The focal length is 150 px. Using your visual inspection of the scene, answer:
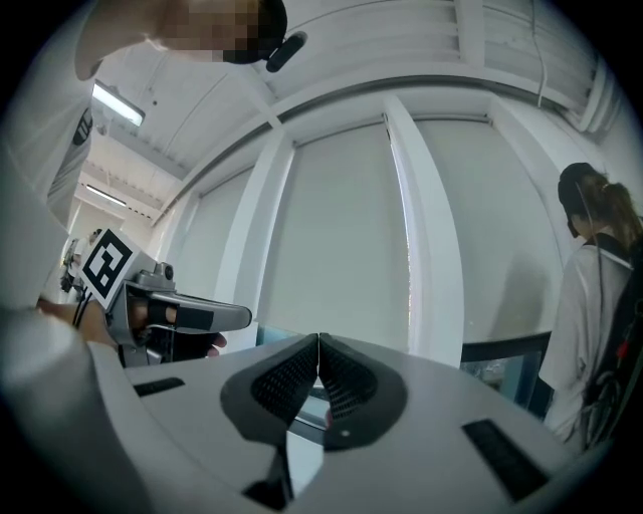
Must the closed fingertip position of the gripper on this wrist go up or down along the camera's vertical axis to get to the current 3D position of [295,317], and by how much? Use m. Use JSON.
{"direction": "down", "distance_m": 0.225}

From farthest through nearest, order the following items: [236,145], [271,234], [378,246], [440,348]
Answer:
[236,145]
[271,234]
[378,246]
[440,348]

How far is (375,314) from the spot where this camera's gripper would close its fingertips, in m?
0.52

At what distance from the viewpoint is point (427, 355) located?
0.31 metres

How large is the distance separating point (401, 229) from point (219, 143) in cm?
190.9

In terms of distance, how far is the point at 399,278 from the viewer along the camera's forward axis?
558 mm

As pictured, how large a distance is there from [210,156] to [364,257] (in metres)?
1.96

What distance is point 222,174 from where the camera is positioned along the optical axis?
1484 millimetres

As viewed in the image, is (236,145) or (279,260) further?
(236,145)

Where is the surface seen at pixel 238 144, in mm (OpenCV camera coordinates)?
(-871, -1189, 1236)

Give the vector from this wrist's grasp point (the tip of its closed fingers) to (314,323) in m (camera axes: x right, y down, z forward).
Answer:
(-0.027, 0.235, 0.531)

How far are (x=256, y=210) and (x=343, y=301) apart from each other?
2.243ft

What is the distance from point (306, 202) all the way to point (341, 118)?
771 mm

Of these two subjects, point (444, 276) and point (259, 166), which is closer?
point (444, 276)

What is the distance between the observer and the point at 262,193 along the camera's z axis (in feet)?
2.79

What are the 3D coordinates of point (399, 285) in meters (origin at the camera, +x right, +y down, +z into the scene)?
(0.298, 0.106, 0.550)

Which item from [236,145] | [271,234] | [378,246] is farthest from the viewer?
[236,145]

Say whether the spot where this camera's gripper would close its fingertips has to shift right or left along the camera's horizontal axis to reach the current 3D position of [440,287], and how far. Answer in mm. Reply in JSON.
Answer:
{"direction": "right", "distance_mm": 320}

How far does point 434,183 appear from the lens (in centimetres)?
42.0

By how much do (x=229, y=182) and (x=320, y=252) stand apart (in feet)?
4.95

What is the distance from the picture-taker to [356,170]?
797 millimetres

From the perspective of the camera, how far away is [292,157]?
109.0cm

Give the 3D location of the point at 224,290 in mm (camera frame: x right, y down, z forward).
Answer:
(-501, 164, 690)

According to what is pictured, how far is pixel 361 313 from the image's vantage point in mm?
577

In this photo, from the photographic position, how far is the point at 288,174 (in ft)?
3.38

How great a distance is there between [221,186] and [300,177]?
4.029 ft

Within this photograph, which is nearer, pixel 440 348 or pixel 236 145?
pixel 440 348
